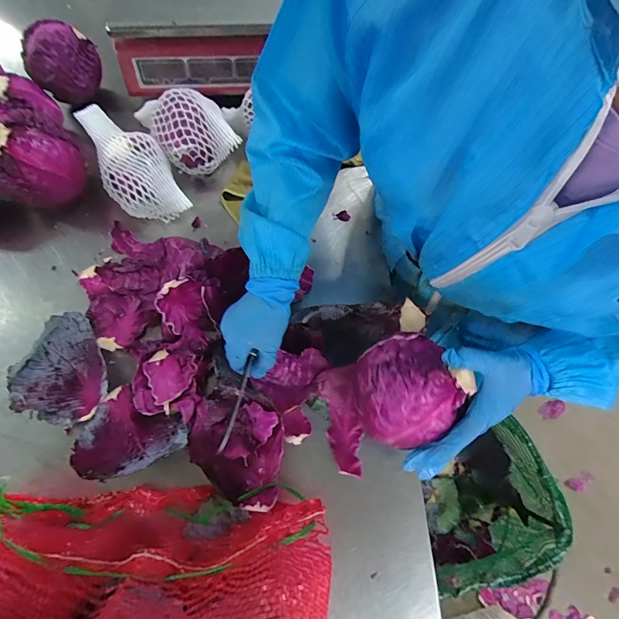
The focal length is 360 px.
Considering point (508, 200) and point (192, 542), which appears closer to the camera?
point (508, 200)

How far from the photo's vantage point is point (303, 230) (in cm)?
41.1

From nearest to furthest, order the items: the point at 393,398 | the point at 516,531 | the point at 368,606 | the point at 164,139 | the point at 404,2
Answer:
1. the point at 404,2
2. the point at 393,398
3. the point at 368,606
4. the point at 164,139
5. the point at 516,531

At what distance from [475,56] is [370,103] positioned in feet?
0.265

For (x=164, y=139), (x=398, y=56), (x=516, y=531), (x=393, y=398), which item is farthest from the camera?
(x=516, y=531)

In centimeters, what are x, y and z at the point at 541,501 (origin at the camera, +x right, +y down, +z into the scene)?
(36.5, 30.2, 56.9)

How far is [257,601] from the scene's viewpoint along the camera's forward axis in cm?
28.1

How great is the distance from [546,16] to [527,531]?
714 millimetres

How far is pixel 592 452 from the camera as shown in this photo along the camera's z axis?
125.6 cm

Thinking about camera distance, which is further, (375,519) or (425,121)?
(375,519)

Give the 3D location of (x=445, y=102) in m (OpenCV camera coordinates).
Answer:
(0.080, -0.122, 0.212)

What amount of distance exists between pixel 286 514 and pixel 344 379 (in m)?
0.166

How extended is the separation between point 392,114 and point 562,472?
4.699 feet

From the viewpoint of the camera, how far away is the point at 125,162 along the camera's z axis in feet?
1.564

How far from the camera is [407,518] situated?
0.428m

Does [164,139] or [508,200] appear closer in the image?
[508,200]

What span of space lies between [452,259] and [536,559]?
0.544m

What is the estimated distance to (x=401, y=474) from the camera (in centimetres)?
44.4

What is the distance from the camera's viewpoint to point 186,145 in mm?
504

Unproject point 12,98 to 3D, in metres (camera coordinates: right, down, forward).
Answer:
(-0.427, -0.302, 0.511)

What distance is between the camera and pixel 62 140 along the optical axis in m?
0.486

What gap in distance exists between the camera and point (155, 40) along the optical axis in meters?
0.536

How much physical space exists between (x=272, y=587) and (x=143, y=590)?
0.403 ft
